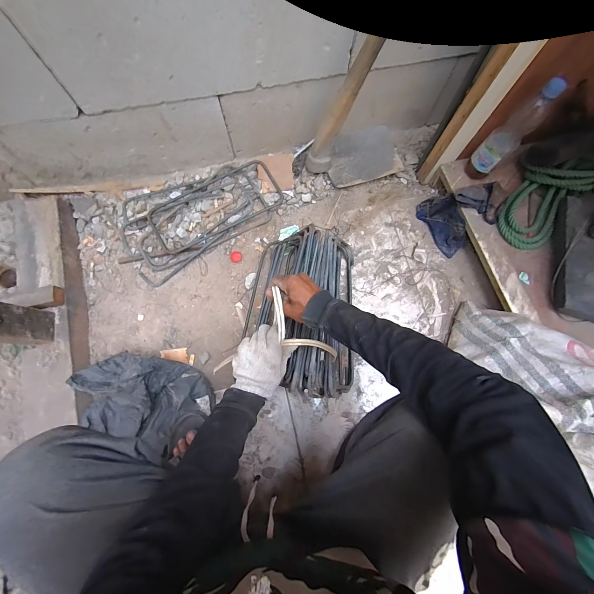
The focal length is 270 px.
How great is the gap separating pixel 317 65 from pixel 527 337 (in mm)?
754

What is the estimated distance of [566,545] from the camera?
0.169 meters

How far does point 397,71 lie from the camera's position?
0.668 m

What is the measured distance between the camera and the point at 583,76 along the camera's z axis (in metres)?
0.565

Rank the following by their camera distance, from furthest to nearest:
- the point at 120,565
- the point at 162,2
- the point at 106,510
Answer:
the point at 162,2
the point at 106,510
the point at 120,565

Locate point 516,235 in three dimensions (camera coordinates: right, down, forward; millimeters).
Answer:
(544, -152, 671)

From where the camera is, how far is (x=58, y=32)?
46.0 cm

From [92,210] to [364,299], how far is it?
768mm

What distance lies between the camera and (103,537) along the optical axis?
287 millimetres

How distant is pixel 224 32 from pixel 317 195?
387 mm

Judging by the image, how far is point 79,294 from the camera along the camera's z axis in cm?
67.6

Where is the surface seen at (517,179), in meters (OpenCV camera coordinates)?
(0.581, -0.311, 0.715)

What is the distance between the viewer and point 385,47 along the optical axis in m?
0.617

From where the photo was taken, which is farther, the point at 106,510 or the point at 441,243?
the point at 441,243

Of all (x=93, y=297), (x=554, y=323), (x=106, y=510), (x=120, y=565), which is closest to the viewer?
(x=120, y=565)

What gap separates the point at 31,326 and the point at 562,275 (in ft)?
3.807

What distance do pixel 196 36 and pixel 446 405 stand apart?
28.45 inches

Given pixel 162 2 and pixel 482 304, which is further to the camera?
pixel 482 304

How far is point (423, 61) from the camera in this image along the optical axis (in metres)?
0.647

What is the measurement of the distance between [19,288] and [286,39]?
0.827 meters

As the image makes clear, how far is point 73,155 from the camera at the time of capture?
67.5 cm

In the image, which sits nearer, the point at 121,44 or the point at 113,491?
the point at 113,491

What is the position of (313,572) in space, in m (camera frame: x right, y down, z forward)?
(0.015, 0.265, 0.260)
